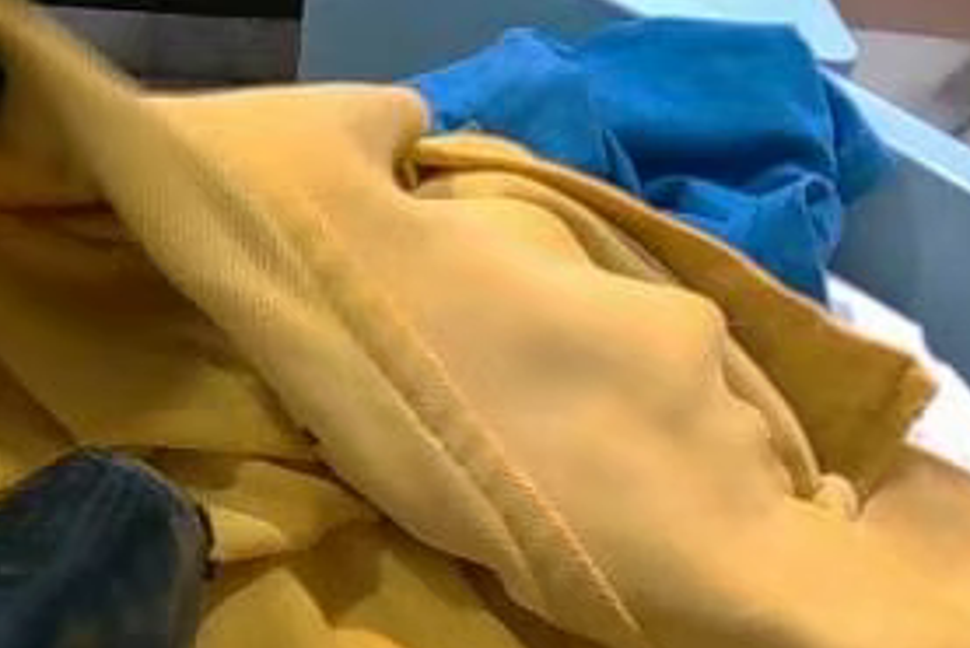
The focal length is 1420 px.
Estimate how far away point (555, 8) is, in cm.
44.4
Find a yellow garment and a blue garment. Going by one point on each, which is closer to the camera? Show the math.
Yellow garment: at (604, 607), depth ≈ 23.2 cm
Blue garment: at (705, 117), depth ≈ 40.3 cm
Depths: 23.2 < 40.3
Closer to the camera: yellow garment
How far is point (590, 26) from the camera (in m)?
0.443
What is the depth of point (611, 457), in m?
0.242
